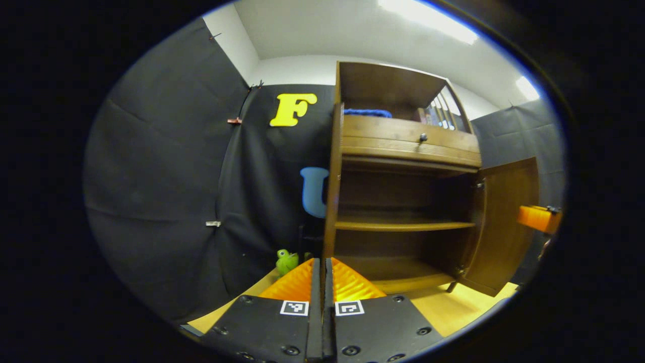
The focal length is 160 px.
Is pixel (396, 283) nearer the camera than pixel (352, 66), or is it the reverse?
pixel (396, 283)
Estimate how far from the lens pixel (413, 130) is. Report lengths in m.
0.457 meters
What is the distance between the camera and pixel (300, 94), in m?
1.082 meters
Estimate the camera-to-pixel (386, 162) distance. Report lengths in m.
0.462 meters
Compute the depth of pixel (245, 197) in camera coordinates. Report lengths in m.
0.902 meters
